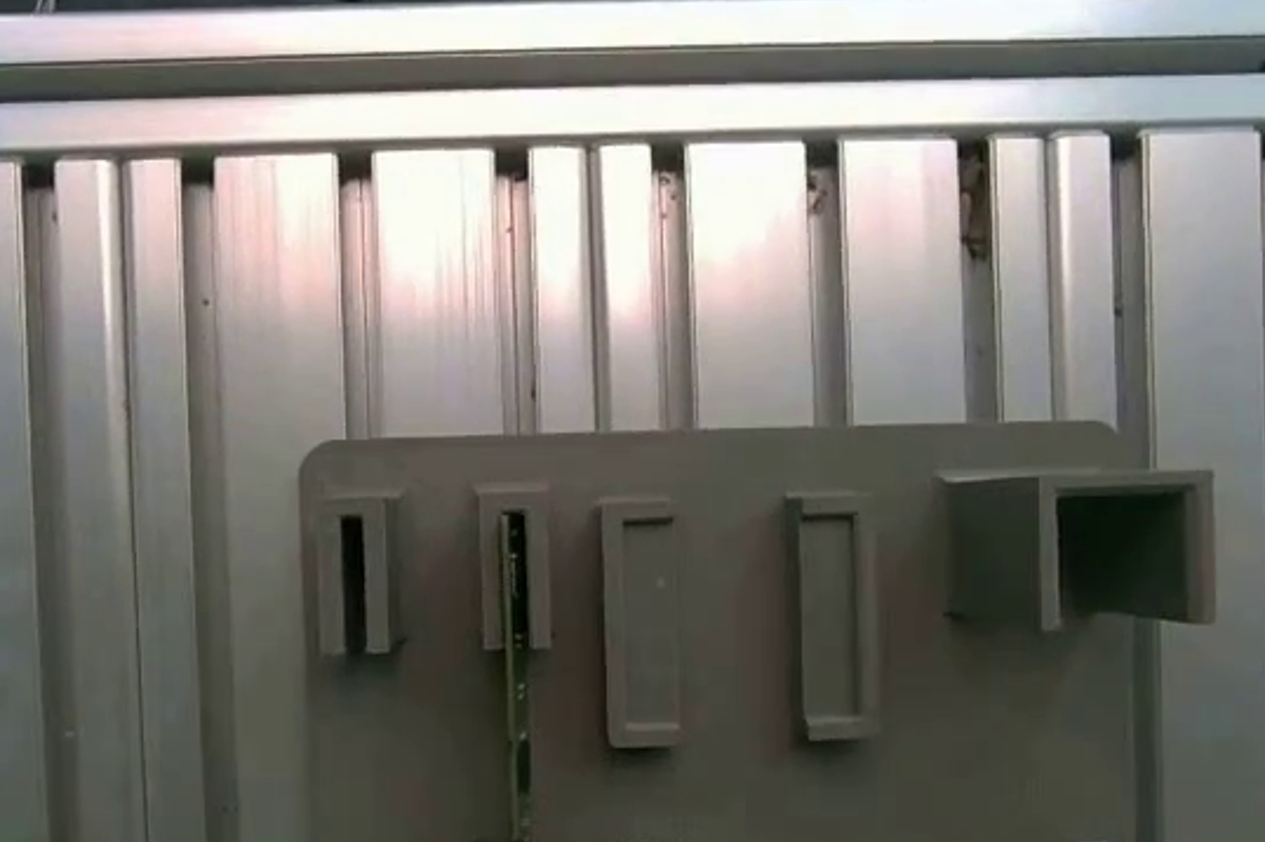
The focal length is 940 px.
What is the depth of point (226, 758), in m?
0.24
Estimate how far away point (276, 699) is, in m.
0.23
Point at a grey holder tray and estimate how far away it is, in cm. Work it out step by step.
Location: (831, 662)
Edge pixels: (313, 762), (1131, 741)
Apparent size = √((1131 − 313)² + (762 − 741)²) = 818 px
Actual size ≈ 20.5 cm
Depth = focal length × actual size / apparent size = 940 × 20.5 / 818 = 23.6 cm
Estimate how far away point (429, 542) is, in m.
0.23
